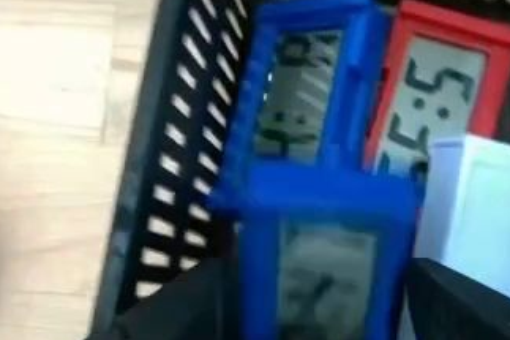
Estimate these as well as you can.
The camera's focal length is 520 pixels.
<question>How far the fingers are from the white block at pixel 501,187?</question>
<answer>Around 2.2 inches, I'd say.</answer>
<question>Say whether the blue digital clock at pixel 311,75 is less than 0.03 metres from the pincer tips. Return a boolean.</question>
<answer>False</answer>
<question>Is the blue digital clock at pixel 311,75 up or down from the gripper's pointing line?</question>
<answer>It's up.</answer>
